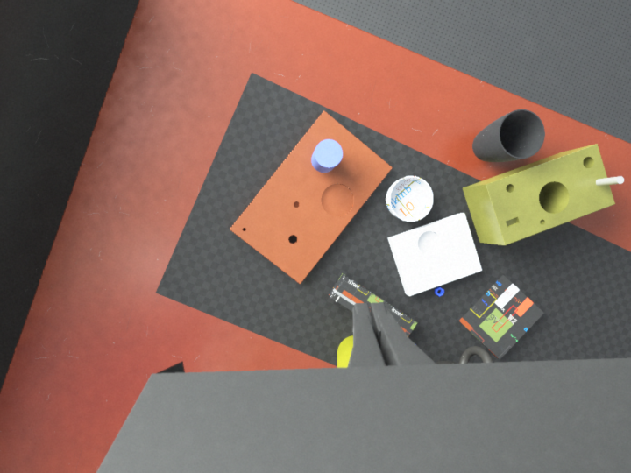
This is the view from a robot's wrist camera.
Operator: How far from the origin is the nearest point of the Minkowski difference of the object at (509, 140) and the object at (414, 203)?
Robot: about 2.9 inches
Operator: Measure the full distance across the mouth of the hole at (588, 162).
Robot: about 0.5 inches
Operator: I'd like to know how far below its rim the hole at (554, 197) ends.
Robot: about 1.6 inches
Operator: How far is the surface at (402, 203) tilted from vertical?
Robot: about 90 deg
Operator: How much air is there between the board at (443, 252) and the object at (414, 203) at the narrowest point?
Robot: about 0.5 inches
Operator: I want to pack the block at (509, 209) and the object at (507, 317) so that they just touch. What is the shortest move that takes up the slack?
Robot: about 1.9 inches
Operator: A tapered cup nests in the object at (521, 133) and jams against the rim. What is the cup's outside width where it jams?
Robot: about 1.9 inches
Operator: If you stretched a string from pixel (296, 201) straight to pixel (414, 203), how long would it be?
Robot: about 5.6 inches
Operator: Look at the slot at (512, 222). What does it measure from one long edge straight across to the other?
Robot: about 0.3 inches
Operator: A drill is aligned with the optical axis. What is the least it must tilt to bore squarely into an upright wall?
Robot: about 84 deg
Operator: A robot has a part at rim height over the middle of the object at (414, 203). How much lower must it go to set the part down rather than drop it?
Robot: about 0.6 inches
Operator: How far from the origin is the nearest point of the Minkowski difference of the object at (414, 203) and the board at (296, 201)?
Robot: about 0.5 inches
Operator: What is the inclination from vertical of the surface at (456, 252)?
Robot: about 90 deg
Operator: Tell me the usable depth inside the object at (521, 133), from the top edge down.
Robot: about 2.7 inches
